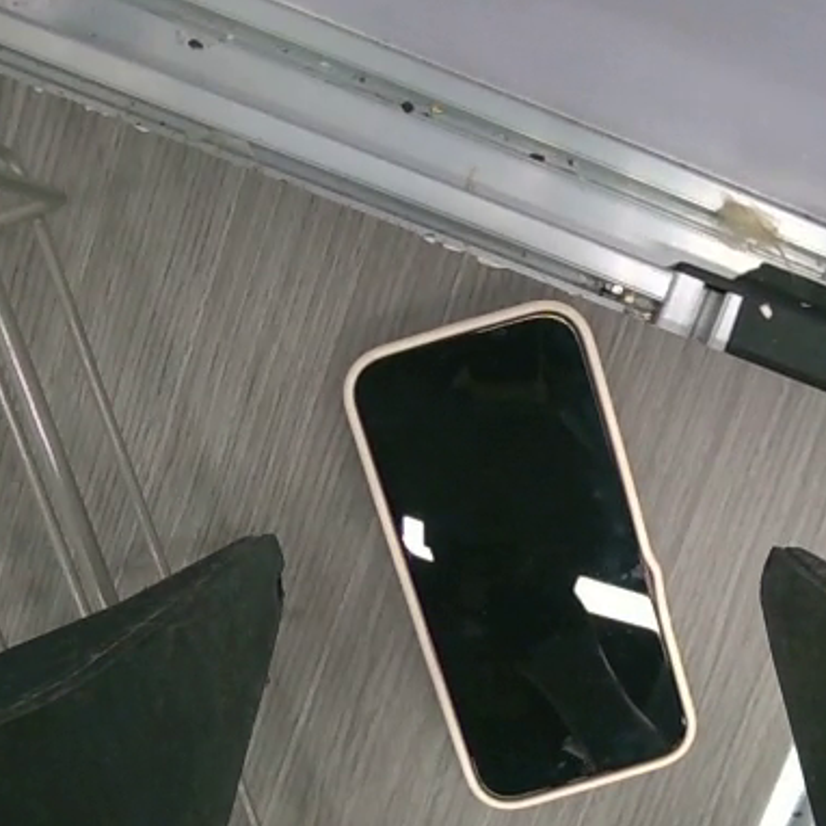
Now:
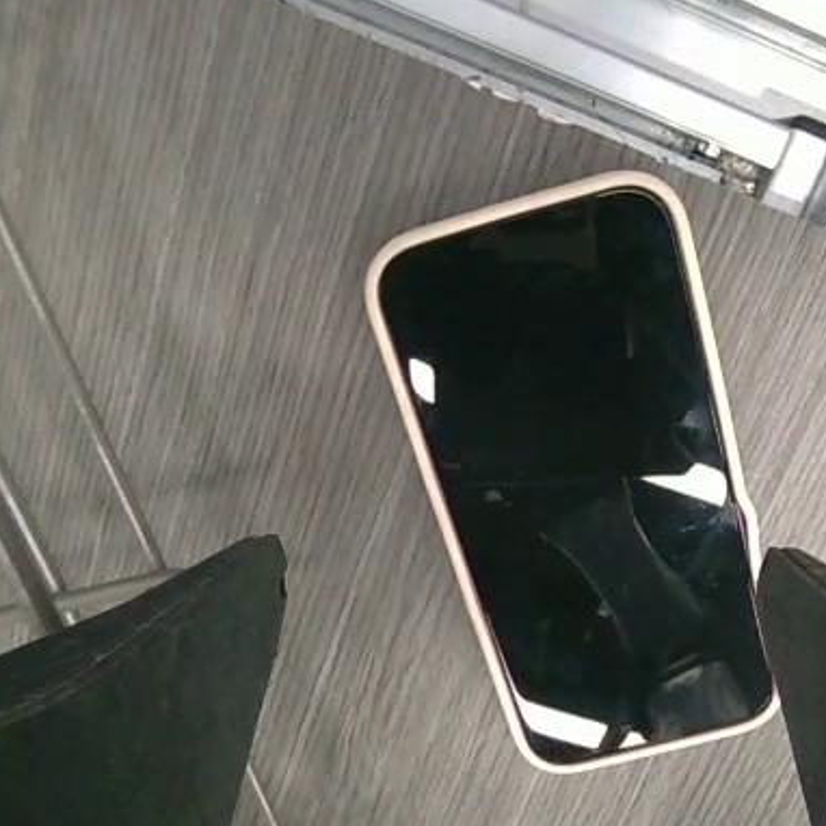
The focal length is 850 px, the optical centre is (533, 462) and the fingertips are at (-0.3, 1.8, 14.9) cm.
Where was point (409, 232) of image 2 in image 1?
[380, 346]
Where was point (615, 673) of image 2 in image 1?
[551, 713]
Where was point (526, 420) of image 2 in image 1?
[470, 493]
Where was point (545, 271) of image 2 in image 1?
[485, 376]
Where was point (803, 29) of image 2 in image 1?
[684, 200]
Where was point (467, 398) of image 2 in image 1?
[423, 473]
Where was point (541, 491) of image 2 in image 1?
[483, 551]
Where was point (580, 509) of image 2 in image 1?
[516, 569]
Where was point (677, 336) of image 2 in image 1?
[589, 424]
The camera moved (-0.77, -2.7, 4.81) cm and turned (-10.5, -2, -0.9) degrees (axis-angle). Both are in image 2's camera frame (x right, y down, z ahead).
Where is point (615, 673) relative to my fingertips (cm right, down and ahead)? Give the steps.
Match in image 1: (551, 713)
Lens distortion: small
Corrected for the turn = (551, 713) rotated by (10.5, 2, 0.9) degrees = (577, 551)
Disparity in y = 551 - 673 = -122 px
Pixels from centre = 551 - 462 = 89 px
Depth = (focal length * move down - pixels from centre * move ahead) / disparity = (850 * (-2.7) - 89 * 4.81) / (-122) = (-2295 - 428.09) / (-122) = -2723.09 / (-122) = 22.3 cm
Right of the camera = (x - centre x) * depth / focal length = (615 - 533) * 22.3 / 850 = 2.2 cm
Down from the camera = (y - centre y) * depth / focal length = (673 - 462) * 22.3 / 850 = 5.5 cm
Offset = (right, down, depth) - fingertips = (2.2, 5.5, 22.3) - (-0.3, 1.8, 14.9) = (2.5, 3.7, 7.4) cm
Between the fingers? no
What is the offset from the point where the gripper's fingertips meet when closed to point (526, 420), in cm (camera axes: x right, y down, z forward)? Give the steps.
Match in image 1: (470, 493)
Lens distortion: small
Corrected for the turn = (470, 493) rotated by (10.5, 2, 0.9) degrees = (500, 336)
Disparity in y = 336 - 420 = -84 px
Pixels from centre = 336 - 462 = -126 px
Depth = (focal length * move down - pixels from centre * move ahead) / disparity = (850 * (-2.7) - (-126) * 4.81) / (-84) = (-2295 - (-606.06)) / (-84) = -1688.94 / (-84) = 20.1 cm
Right of the camera = (x - centre x) * depth / focal length = (526 - 533) * 20.1 / 850 = -0.2 cm
Down from the camera = (y - centre y) * depth / focal length = (420 - 462) * 20.1 / 850 = -1.0 cm
Offset = (right, down, depth) - fingertips = (-0.2, -1.0, 20.1) - (-0.3, 1.8, 14.9) = (0.1, -2.8, 5.2) cm
Between the fingers? no
